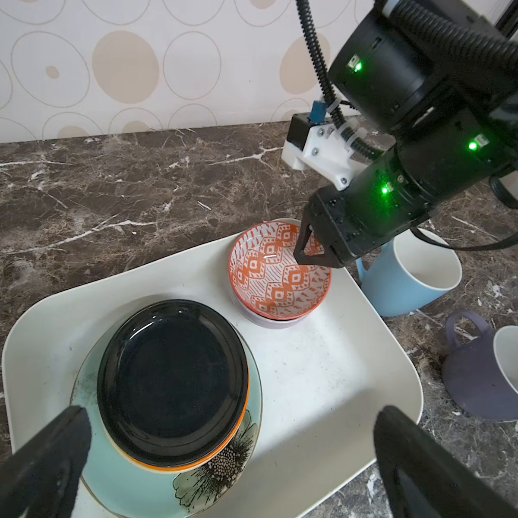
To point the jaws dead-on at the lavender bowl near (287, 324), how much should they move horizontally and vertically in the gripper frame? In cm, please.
6.5 right, 12.1 down

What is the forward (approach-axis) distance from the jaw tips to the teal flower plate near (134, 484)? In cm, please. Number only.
9.3

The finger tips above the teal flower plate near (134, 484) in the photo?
Yes.

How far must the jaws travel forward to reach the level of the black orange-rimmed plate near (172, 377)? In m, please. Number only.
0.162

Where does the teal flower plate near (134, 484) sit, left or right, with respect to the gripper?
left

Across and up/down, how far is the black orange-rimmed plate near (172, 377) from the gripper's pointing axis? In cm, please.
6.0 left, 15.4 down

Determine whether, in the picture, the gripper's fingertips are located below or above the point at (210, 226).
Below.

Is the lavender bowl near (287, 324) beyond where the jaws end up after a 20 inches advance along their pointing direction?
No.

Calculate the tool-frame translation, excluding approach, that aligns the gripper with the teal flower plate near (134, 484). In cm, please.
8.8 left, 20.8 down

